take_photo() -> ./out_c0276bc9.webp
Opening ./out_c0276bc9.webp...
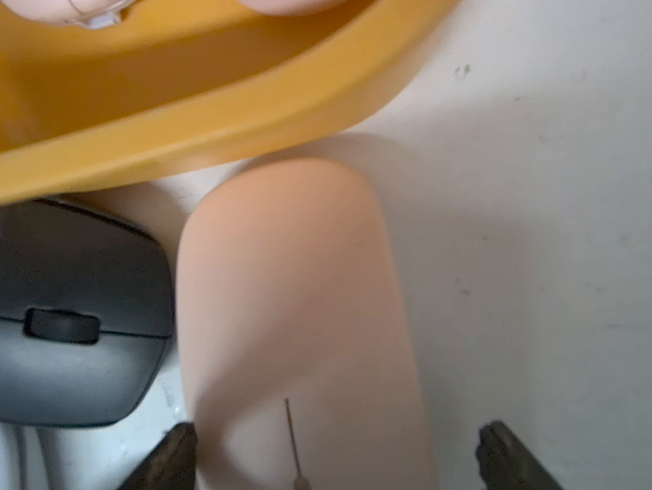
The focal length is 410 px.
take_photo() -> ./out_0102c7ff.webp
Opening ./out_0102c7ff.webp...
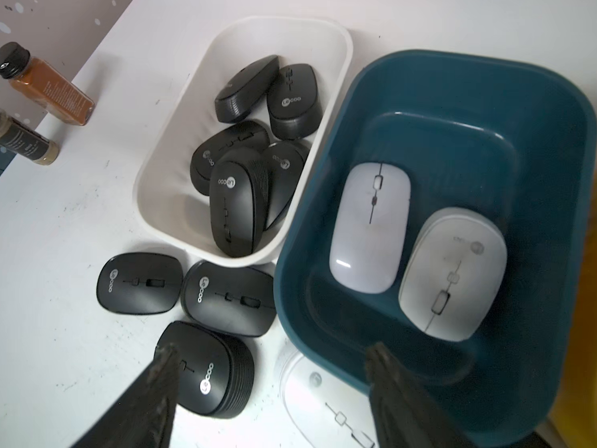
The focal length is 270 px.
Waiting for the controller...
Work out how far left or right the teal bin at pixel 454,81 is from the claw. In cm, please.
Should be 15.4 centimetres to the right.
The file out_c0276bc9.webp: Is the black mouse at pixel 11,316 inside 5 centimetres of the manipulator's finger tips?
No.
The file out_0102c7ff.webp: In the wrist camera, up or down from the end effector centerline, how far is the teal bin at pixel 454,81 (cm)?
7.4 centimetres up in the wrist view.
